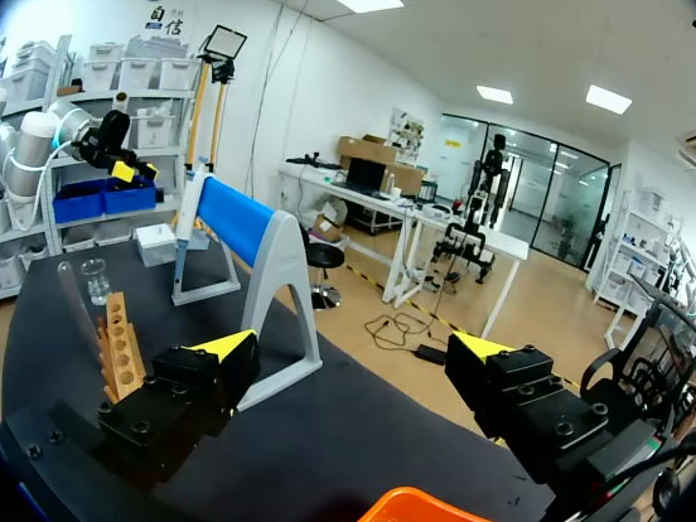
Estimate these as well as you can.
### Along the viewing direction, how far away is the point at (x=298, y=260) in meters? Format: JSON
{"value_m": 0.29}

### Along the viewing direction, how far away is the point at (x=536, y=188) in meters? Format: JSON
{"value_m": 4.17}

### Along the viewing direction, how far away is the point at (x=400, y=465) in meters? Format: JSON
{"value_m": 0.27}

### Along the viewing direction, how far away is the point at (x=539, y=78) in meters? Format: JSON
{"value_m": 2.10}

